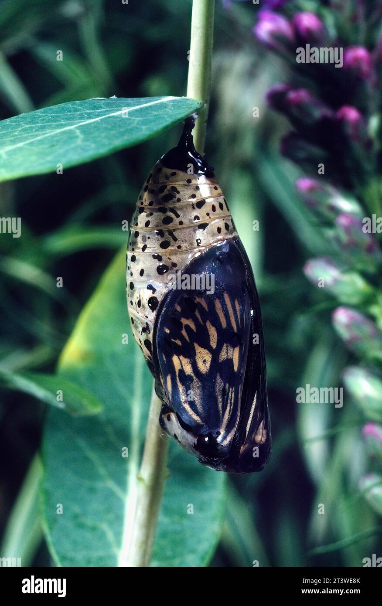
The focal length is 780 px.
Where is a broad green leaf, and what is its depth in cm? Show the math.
Position in the image: (102, 458)
Edges: (117, 255), (153, 565)
Span in the image = sqrt((153 - 117)^2 + (565 - 255)^2) = 312 px
Physical span ≈ 3.1 cm
Distance from the camera = focal length * physical span / span in the image = 780 * 3.1 / 312 = 7.8 cm
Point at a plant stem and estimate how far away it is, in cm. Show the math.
Position in the image: (149, 488)
Edges: (138, 566), (153, 386)
Span in the image = sqrt((153 - 138)^2 + (566 - 386)^2) = 181 px
Physical span ≈ 1.4 cm
Distance from the camera = focal length * physical span / span in the image = 780 * 1.4 / 181 = 6.0 cm
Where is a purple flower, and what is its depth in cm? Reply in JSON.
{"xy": [338, 280], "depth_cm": 7.8}
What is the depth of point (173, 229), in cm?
5.6
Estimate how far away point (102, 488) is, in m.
0.077
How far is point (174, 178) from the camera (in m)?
0.056
